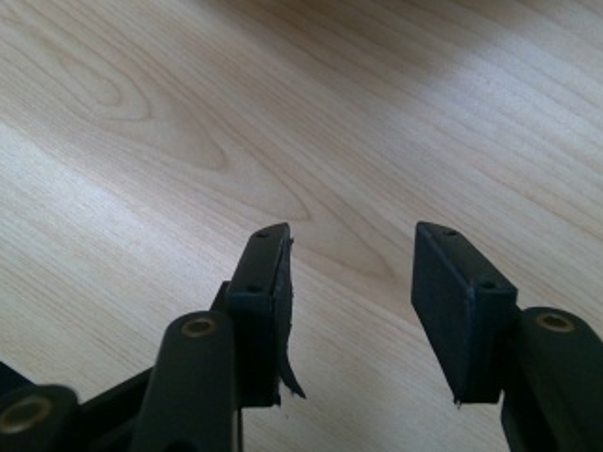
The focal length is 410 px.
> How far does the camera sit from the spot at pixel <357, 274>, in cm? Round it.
16
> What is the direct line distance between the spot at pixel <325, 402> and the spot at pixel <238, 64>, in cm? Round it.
14
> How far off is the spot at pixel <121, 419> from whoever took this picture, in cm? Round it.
6
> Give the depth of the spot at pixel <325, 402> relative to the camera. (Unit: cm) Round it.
16
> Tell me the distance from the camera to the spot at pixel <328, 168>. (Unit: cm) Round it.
16
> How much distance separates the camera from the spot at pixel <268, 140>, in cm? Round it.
16
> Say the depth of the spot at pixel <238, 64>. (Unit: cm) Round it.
16
